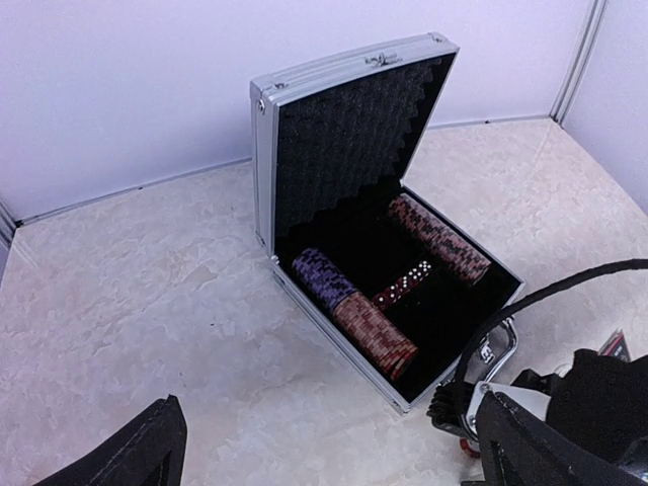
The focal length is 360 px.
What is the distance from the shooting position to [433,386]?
0.30 metres

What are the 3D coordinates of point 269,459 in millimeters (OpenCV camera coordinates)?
(-50, 195, 281)

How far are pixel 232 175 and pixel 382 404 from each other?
1.235ft

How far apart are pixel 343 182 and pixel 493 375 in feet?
0.86

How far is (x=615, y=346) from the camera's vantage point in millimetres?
332

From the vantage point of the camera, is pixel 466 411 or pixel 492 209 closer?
pixel 466 411

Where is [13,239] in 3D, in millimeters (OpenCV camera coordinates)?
(-511, -7, 430)

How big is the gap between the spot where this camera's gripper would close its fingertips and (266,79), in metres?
0.20

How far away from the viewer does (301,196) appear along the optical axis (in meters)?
0.35

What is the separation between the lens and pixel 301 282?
14.51 inches

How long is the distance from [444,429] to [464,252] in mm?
213

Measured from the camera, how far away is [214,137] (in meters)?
0.51

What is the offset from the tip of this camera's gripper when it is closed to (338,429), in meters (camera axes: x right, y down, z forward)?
(0.011, 0.121, 0.206)

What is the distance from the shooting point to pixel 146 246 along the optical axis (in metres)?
0.43

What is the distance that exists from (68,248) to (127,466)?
48.7 cm

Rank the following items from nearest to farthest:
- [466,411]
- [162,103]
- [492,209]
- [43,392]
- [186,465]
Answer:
[466,411] < [186,465] < [43,392] < [162,103] < [492,209]

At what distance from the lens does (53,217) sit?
0.46 m

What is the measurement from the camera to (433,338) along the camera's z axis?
351mm

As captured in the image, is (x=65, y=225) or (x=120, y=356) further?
(x=65, y=225)

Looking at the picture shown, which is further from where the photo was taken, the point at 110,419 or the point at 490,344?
the point at 490,344

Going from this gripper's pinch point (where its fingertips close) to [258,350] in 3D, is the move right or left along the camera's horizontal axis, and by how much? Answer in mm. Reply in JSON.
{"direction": "left", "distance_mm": 69}

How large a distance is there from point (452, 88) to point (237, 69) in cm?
38.0

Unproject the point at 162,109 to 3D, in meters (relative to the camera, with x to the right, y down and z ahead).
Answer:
(-0.225, -0.185, 0.436)

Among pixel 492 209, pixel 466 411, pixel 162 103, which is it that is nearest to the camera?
pixel 466 411

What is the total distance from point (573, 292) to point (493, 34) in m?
0.45

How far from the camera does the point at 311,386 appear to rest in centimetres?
32.8

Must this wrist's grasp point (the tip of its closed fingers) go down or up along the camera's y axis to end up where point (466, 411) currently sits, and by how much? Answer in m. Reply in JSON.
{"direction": "down", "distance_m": 0.059}
